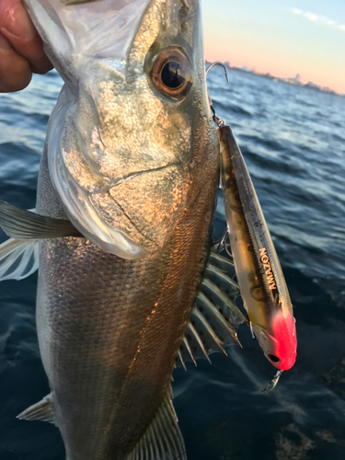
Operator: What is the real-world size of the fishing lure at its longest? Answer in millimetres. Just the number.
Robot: 125
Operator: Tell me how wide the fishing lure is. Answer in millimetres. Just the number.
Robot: 19
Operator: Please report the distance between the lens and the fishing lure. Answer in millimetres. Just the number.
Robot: 203
